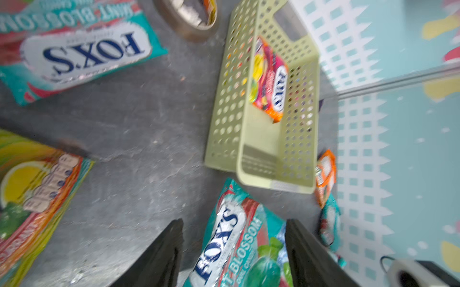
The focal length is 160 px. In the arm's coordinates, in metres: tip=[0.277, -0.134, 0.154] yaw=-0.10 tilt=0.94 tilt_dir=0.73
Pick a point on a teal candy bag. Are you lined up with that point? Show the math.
Teal candy bag: pixel (243, 257)
Where the gripper would land, going straight down: (155, 199)
Offset right in the picture ≈ 0.070 m
Offset up in the picture ≈ -0.055 m
Picture right, in the arm's axes = (cos(yaw), sin(yaw)) = (cos(-0.10), sin(-0.10)) = (0.995, -0.100)
Picture up, in the arm's axes = (-sin(yaw), cos(yaw)) = (0.100, 0.995)
Move = offset right × picture right + offset up × picture up = 0.070 × (0.995, -0.100) + (-0.055) × (0.100, 0.995) = (0.064, -0.062) m
New position = tip + move = (0.277, -0.134) + (0.064, -0.062) = (0.341, -0.196) m
Length of the move = √(0.064² + (-0.062)²) = 0.089 m
Lined up (within 0.02 m)? 0.089 ≥ 0.02, so no
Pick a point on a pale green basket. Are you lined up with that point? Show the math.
Pale green basket: pixel (266, 151)
Where the gripper would land, going straight down: (155, 199)
Offset right in the picture ≈ 0.214 m
Offset up in the picture ≈ 0.068 m
Picture right, in the arm's axes = (cos(yaw), sin(yaw)) = (cos(-0.10), sin(-0.10)) = (0.995, -0.100)
Picture up, in the arm's axes = (-sin(yaw), cos(yaw)) = (0.100, 0.995)
Move = offset right × picture right + offset up × picture up = 0.214 × (0.995, -0.100) + 0.068 × (0.100, 0.995) = (0.220, 0.046) m
New position = tip + move = (0.277, -0.134) + (0.220, 0.046) = (0.497, -0.088) m
Length of the move = √(0.220² + 0.046²) = 0.225 m
Lined up (within 0.02 m)? 0.225 ≥ 0.02, so no
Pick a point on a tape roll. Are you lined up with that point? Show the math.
Tape roll: pixel (197, 33)
Where the gripper would land, going straight down: (155, 199)
Offset right in the picture ≈ 0.030 m
Offset up in the picture ≈ 0.209 m
Picture right, in the arm's axes = (cos(yaw), sin(yaw)) = (cos(-0.10), sin(-0.10)) = (0.995, -0.100)
Picture up, in the arm's axes = (-sin(yaw), cos(yaw)) = (0.100, 0.995)
Move = offset right × picture right + offset up × picture up = 0.030 × (0.995, -0.100) + 0.209 × (0.100, 0.995) = (0.051, 0.205) m
New position = tip + move = (0.277, -0.134) + (0.051, 0.205) = (0.328, 0.071) m
Length of the move = √(0.051² + 0.205²) = 0.211 m
Lined up (within 0.02 m)? 0.211 ≥ 0.02, so no
